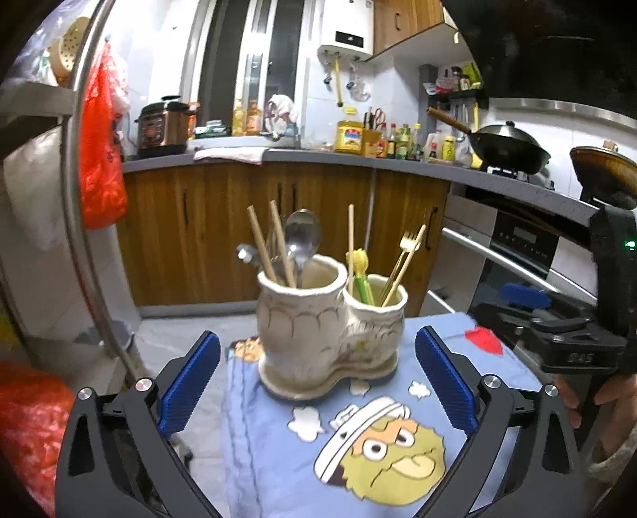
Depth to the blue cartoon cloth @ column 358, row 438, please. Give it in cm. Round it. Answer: 21 centimeters.
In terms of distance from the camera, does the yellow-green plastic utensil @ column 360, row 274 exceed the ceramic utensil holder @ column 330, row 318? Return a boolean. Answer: True
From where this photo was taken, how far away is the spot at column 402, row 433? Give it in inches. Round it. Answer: 8 inches.
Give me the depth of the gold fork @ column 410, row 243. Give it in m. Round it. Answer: 0.30 meters.
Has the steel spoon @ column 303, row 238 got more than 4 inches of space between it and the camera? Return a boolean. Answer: True
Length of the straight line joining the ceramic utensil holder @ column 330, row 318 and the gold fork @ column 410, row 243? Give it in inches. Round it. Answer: 6 inches.
